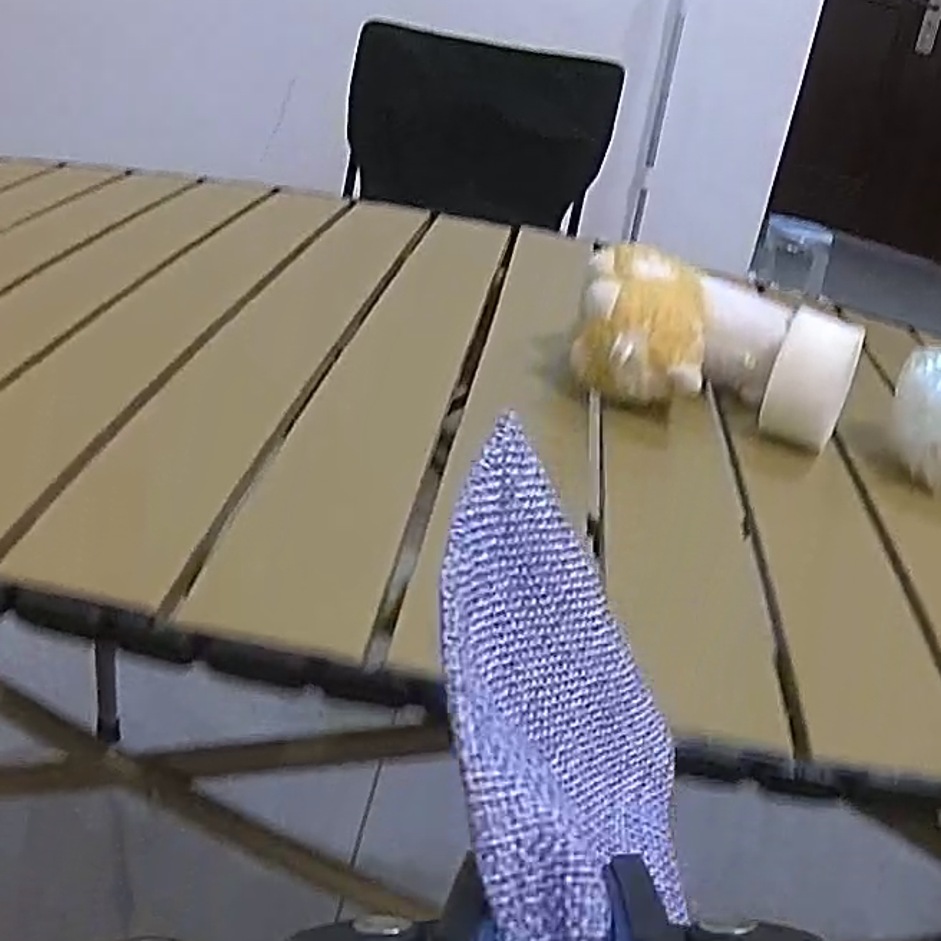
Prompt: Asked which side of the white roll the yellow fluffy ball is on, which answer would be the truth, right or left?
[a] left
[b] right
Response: [a] left

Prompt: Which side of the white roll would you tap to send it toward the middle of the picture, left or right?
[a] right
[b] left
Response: [a] right

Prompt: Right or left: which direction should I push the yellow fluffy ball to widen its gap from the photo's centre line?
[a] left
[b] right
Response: [b] right

